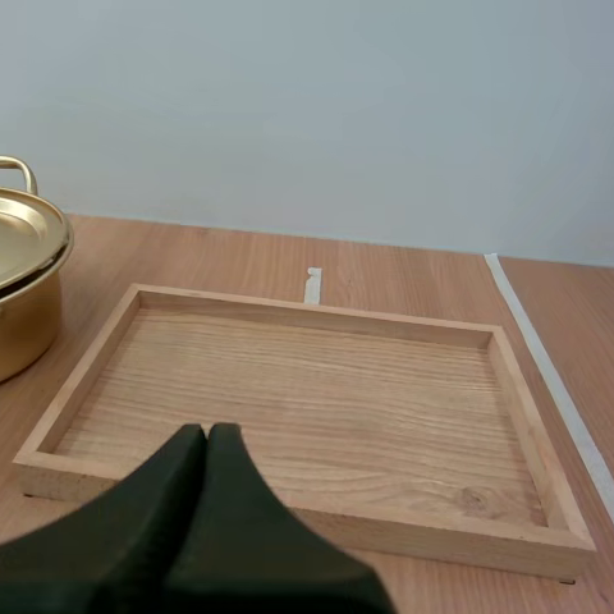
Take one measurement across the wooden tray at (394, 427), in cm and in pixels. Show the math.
Real span ~ 26.1 cm
Edge pixels: (64, 383), (555, 456)
Span in pixels = sqrt((555 - 64)**2 + (456 - 383)**2) = 496 px
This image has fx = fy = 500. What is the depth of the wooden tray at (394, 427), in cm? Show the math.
Depth = focal length * real span / span in pixels = 500 * 26.1 / 496 = 26.3 cm
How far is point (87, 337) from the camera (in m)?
0.345
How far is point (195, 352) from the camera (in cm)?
32.3
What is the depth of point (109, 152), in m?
0.459
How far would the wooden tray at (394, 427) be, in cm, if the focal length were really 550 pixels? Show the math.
Depth = focal length * real span / span in pixels = 550 * 26.1 / 496 = 28.9 cm
